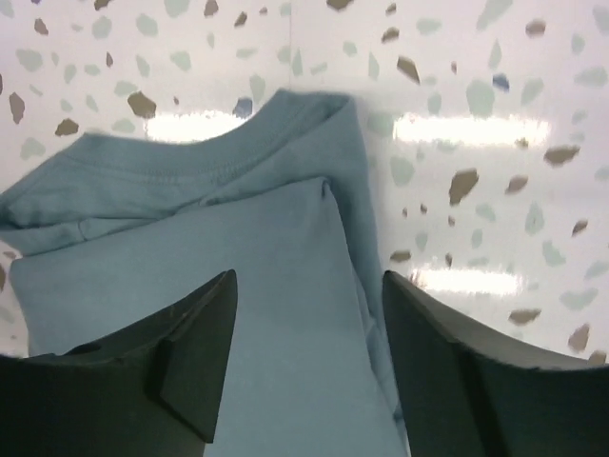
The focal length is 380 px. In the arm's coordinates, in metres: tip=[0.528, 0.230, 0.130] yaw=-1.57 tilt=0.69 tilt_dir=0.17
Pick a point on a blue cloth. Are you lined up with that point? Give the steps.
Blue cloth: at (121, 224)
Where the gripper would land if lowered vertically: (328, 238)
Offset right in the picture ≈ -0.153 m
Offset up in the picture ≈ 0.000 m
Picture right, in the arm's axes = (cos(yaw), sin(yaw)) = (cos(-1.57), sin(-1.57)) = (0.001, -1.000)
Picture up, in the arm's axes = (-sin(yaw), cos(yaw)) = (1.000, 0.001)
Move = offset right × picture right + offset up × picture up = -0.153 × (0.001, -1.000) + 0.000 × (1.000, 0.001) = (0.000, 0.153) m
Goal = tip + move = (0.528, 0.230) + (0.000, 0.153) = (0.528, 0.383) m
Distance to move = √(0.000² + 0.153²) = 0.153 m
Lined up (within 0.02 m)? 0.153 ≥ 0.02, so no
